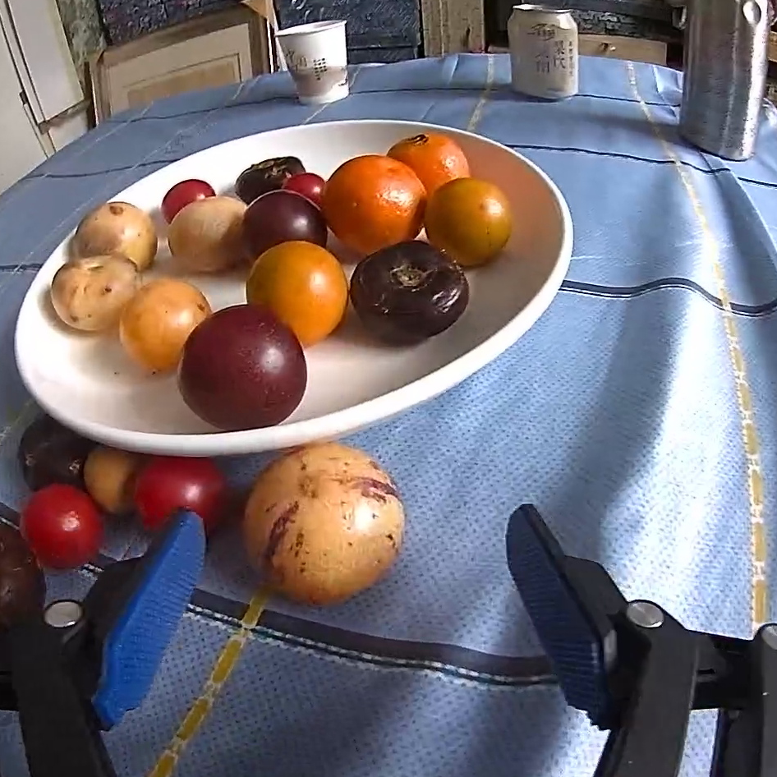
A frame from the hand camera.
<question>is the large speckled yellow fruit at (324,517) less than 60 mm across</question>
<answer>Yes.</answer>
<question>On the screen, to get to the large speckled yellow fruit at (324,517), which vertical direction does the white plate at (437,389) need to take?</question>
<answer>Down.</answer>
